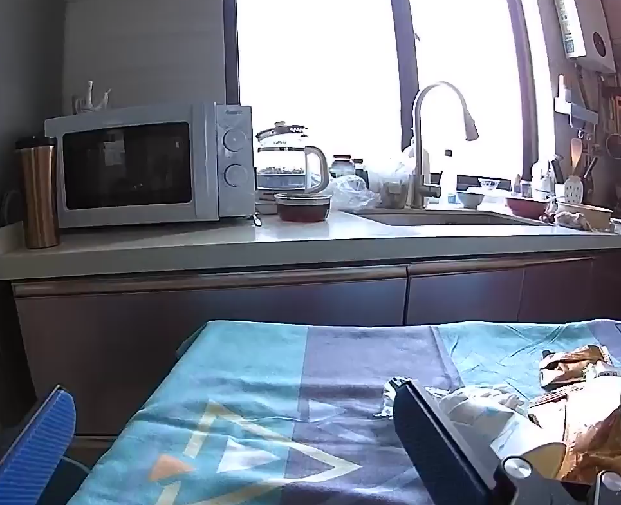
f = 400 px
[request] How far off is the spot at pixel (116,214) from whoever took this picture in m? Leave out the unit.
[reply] 0.742
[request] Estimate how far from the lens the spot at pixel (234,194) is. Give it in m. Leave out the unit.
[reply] 0.824
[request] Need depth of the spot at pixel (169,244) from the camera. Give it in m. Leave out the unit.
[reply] 0.616
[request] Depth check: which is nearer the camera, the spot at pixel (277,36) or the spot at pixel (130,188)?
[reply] spot at pixel (130,188)
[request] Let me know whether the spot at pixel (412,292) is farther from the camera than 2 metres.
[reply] no
